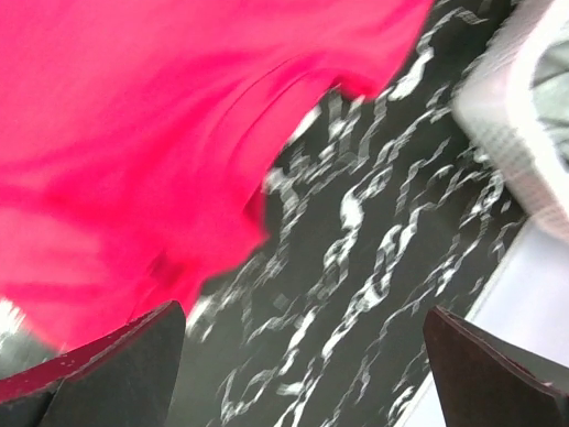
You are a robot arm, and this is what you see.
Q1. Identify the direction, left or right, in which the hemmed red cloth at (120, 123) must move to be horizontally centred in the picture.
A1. right

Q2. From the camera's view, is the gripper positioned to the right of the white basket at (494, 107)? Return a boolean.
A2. false

